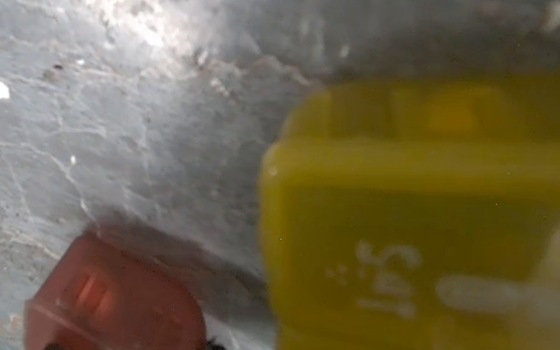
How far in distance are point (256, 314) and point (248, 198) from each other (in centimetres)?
3.1

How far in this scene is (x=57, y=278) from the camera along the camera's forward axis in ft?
0.30

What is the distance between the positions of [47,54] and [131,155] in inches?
1.02

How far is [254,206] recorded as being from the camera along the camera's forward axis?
0.286 feet

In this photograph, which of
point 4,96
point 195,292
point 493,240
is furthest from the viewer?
point 195,292

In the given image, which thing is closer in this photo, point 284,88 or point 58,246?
point 284,88

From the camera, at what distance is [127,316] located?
9.5cm

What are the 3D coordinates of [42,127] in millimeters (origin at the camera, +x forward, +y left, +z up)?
(83, 52, 9)

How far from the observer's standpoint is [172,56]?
71 millimetres

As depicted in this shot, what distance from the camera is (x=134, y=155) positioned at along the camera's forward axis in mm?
84

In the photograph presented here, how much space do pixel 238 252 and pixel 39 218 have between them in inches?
2.06

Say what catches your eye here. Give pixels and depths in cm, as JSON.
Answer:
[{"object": "small yellow pillbox", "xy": [474, 279], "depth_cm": 5.7}, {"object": "red pillbox", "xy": [119, 330], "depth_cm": 9.2}]

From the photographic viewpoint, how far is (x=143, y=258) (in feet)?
0.33

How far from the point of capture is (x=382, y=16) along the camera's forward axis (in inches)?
2.57

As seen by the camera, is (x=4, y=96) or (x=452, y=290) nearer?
(x=452, y=290)

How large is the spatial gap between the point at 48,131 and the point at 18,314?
0.08 meters

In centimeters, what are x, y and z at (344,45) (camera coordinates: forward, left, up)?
(6.8, -0.9, 1.8)

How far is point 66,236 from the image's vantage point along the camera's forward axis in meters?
0.10
